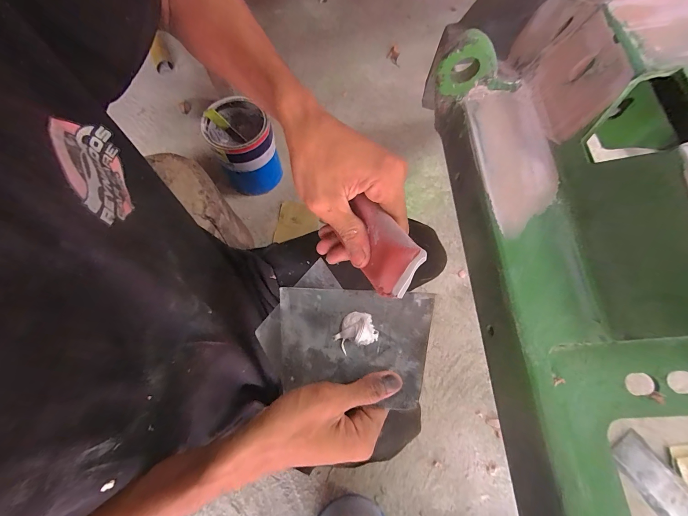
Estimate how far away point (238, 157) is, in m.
0.750
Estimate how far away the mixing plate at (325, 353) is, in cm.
26.3
